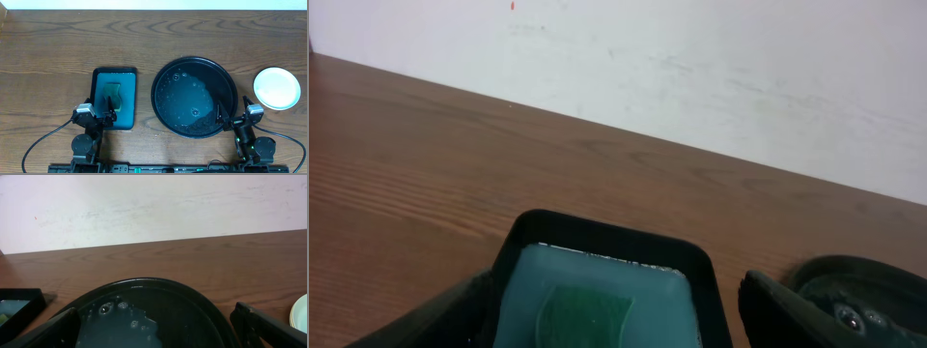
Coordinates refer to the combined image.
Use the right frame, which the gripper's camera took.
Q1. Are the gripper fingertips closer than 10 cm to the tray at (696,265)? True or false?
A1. False

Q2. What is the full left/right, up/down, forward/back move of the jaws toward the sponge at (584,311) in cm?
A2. Left 2.8 cm / down 14.3 cm / forward 11.2 cm

